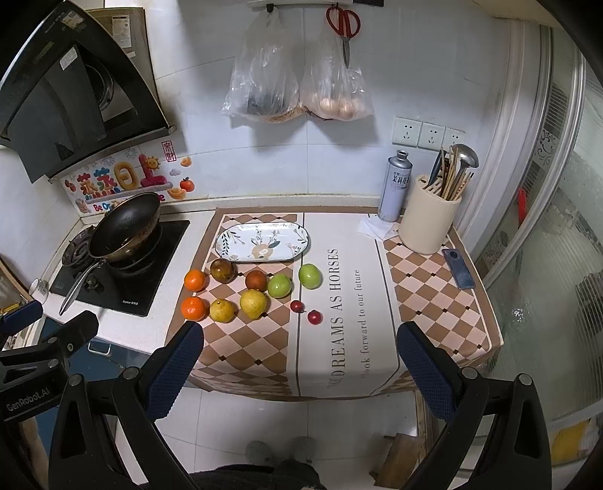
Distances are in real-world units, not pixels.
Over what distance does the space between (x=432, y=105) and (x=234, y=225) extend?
721mm

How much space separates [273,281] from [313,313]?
0.402ft

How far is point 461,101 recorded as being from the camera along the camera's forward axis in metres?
0.456

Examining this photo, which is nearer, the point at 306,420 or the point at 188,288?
the point at 188,288

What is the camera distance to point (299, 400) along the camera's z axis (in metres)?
0.641

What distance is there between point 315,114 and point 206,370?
0.685 m

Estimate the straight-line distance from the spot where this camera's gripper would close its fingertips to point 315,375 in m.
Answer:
0.382

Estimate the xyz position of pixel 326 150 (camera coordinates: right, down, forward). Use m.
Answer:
(0.079, -0.320, 0.654)

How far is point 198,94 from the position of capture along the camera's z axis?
501mm

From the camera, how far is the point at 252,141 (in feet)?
2.077

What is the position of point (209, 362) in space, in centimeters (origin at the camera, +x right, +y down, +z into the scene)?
(-20.1, 23.7, 45.0)

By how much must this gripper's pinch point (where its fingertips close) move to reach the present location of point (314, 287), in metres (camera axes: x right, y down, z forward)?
(0.033, 0.043, 0.442)

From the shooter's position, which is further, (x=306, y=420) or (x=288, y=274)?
(x=306, y=420)

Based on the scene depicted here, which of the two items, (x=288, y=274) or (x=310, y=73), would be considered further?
(x=288, y=274)

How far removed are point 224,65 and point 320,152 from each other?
1.293 ft

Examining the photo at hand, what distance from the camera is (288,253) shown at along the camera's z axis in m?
0.648

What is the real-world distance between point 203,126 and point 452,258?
0.865m

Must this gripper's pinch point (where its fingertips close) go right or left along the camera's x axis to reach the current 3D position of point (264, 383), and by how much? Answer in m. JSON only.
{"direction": "left", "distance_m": 0.086}

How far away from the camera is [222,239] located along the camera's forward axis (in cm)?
68.0

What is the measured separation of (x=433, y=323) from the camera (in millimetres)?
487

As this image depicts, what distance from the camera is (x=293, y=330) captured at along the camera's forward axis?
0.505 metres

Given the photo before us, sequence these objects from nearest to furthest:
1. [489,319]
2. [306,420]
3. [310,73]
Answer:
1. [310,73]
2. [489,319]
3. [306,420]

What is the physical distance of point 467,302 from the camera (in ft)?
1.681

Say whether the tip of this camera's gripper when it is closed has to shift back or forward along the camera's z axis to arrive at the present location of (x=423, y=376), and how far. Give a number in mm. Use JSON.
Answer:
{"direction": "back", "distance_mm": 52}

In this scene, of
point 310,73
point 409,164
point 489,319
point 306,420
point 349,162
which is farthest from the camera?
point 306,420

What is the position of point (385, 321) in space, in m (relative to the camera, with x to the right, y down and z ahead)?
(0.200, 0.154, 0.506)

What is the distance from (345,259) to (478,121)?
64.9 centimetres
